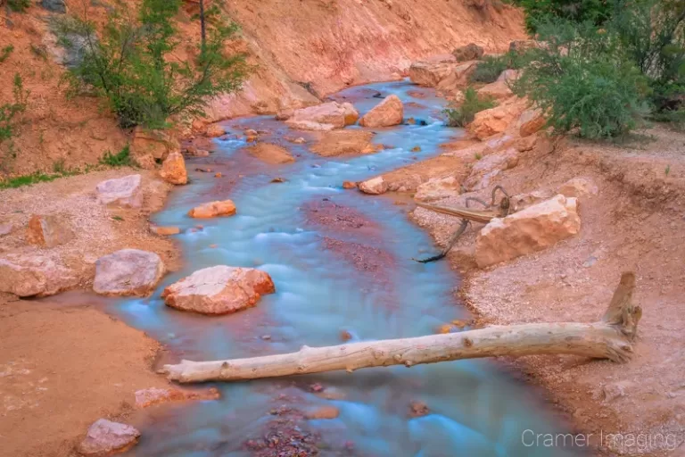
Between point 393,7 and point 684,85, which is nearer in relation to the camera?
point 684,85

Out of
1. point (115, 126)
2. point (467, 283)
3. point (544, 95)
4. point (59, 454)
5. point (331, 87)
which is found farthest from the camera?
point (331, 87)

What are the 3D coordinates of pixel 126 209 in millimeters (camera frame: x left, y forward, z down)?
(3186, 9320, -282)

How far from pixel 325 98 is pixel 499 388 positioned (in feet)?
51.4

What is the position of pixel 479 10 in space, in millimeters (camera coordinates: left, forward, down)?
(-7587, 35062, -12084)

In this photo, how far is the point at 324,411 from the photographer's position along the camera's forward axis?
5102mm

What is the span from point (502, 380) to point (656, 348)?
4.18 feet

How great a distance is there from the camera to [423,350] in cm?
523

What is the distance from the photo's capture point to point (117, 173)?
10797mm

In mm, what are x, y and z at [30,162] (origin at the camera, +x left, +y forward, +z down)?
(5050, 10250, -1062)

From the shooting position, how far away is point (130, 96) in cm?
1163

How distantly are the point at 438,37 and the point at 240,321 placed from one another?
26930 millimetres

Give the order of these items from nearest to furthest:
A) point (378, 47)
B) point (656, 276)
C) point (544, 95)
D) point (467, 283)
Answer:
point (656, 276), point (467, 283), point (544, 95), point (378, 47)

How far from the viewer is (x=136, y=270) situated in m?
7.14

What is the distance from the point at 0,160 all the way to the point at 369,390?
760 centimetres

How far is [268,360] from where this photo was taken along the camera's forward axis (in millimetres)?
5402

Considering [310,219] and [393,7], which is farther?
[393,7]

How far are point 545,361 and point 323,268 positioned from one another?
3040mm

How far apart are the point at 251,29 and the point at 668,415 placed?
60.8ft

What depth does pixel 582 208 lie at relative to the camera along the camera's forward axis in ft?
24.8

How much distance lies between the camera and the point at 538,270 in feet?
23.1

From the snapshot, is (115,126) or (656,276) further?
(115,126)

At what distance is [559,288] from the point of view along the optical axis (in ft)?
21.5
